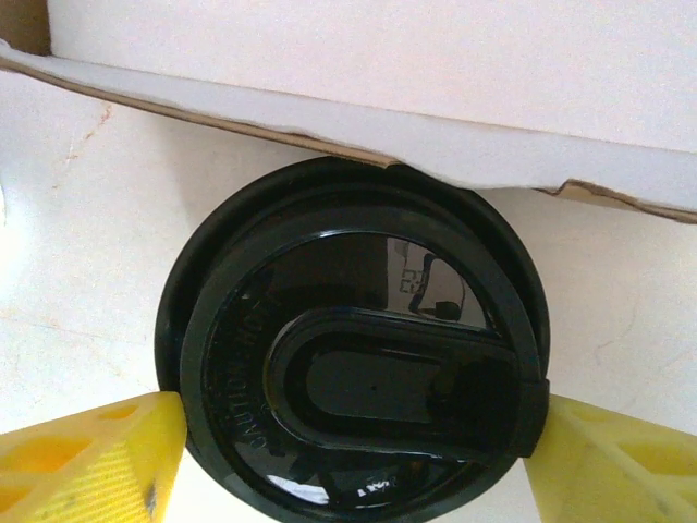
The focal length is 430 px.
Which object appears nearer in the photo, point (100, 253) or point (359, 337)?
point (359, 337)

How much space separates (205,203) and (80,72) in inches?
2.23

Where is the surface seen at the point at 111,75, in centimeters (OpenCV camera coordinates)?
(-4.8, -3.8, 8.7)

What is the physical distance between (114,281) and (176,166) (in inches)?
1.87

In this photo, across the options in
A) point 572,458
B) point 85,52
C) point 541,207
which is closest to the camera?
point 572,458

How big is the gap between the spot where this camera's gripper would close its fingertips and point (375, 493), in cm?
1.9

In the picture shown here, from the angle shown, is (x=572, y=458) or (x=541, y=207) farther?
(x=541, y=207)

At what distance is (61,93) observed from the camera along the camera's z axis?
0.134 meters

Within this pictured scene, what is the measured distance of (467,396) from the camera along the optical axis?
0.085 metres

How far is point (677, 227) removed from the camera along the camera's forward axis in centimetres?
12.4

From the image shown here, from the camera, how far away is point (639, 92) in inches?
3.41

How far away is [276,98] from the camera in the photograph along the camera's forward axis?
0.297 feet

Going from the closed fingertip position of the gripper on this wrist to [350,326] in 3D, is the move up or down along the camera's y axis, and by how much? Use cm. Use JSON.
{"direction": "up", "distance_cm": 2.1}

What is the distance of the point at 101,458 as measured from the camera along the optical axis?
0.214 ft

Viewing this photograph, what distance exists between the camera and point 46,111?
136 millimetres

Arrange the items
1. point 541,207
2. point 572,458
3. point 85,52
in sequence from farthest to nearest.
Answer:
1. point 541,207
2. point 85,52
3. point 572,458

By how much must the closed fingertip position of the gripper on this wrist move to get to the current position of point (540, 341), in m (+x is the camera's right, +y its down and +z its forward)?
(0.042, -0.016, 0.000)

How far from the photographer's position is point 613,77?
0.087m

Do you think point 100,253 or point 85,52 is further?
point 100,253

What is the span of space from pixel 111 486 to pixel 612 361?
0.141m

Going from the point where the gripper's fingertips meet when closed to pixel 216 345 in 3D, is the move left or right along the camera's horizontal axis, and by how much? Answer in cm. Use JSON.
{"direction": "left", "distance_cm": 2.8}

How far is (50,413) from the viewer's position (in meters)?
0.165

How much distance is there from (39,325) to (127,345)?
0.034m

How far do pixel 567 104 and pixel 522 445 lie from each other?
0.071m

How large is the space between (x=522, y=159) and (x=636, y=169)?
0.073 ft

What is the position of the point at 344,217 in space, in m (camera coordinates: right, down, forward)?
(0.000, -0.008, 0.081)

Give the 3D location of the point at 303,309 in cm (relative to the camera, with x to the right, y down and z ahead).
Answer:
(-0.9, 1.0, 8.5)
